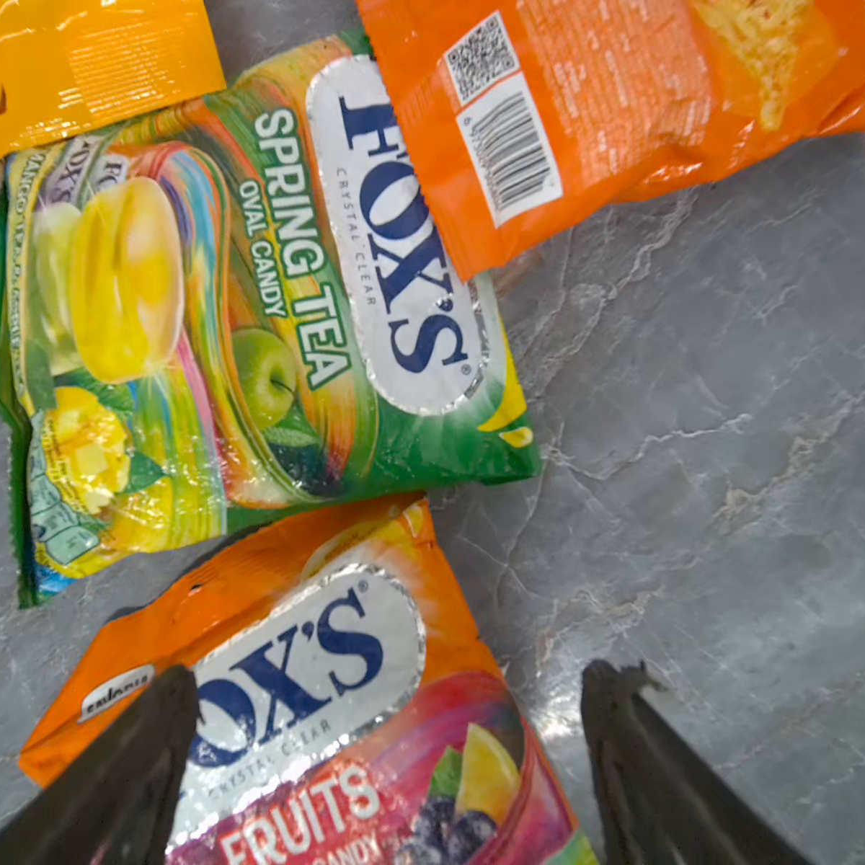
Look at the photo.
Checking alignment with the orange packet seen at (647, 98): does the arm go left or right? Right.
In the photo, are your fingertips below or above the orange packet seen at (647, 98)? Below.
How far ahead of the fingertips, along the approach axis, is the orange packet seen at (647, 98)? 3.1 inches.
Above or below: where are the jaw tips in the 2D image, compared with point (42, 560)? Below.
